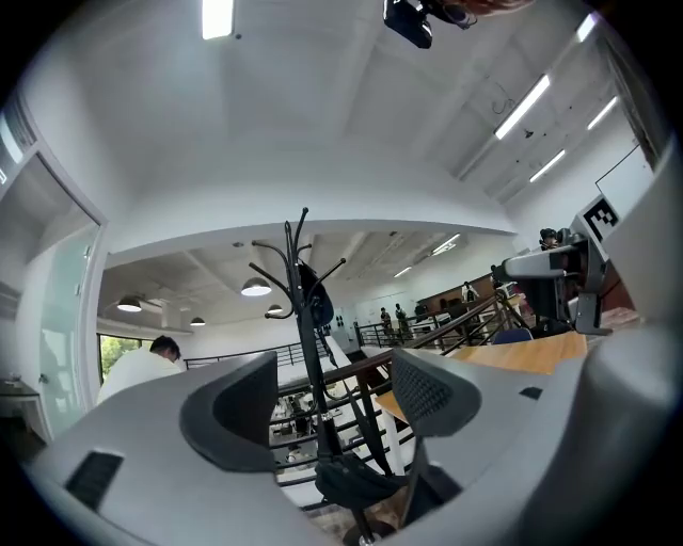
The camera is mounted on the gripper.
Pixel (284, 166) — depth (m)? 1.486 m
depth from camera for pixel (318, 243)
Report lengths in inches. 171.8 in
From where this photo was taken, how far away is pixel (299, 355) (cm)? 576.0 cm
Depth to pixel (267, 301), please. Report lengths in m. 5.581 m
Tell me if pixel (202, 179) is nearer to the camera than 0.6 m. no
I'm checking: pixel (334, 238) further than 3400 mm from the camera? yes
